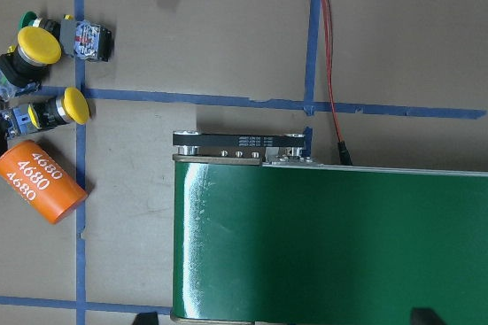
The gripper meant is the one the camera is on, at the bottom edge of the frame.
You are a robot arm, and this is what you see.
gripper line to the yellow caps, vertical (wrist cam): up 0.148m
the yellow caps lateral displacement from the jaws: left 0.206m
